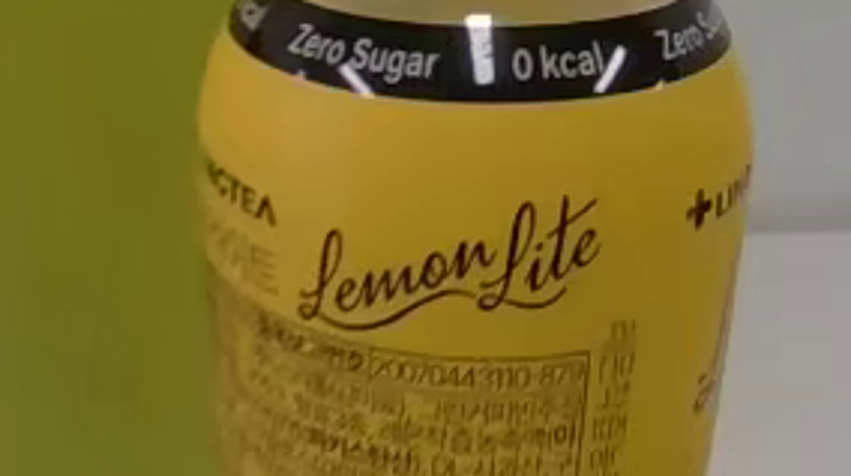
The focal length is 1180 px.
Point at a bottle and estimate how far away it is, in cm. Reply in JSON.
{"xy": [474, 208], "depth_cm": 10.9}
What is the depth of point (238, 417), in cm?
13.7
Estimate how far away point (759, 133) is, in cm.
42.6
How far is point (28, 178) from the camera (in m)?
0.225
